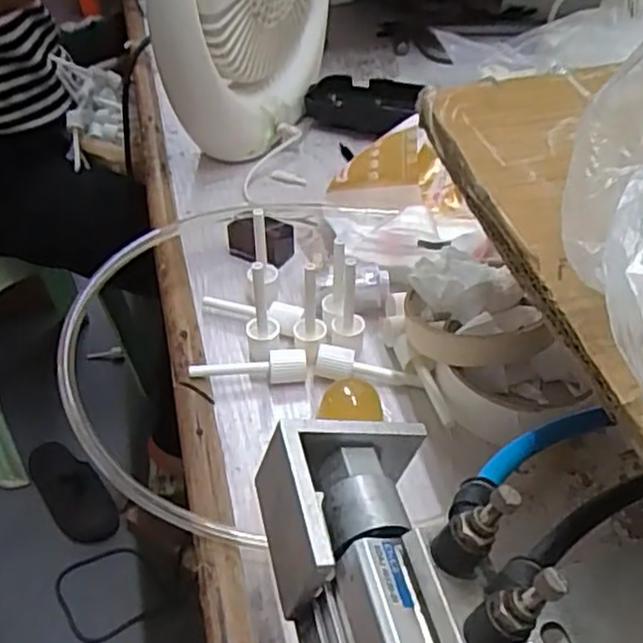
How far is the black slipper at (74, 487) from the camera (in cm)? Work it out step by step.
Edge pixels: (40, 444), (105, 541)
Actual size across the line of sight ~ 19.3 cm
Apparent size = sqrt((105 - 40)**2 + (541 - 444)**2) = 117 px
Focal length ~ 700 px
Distance = focal length * actual size / apparent size = 700 * 19.3 / 117 = 115.5 cm
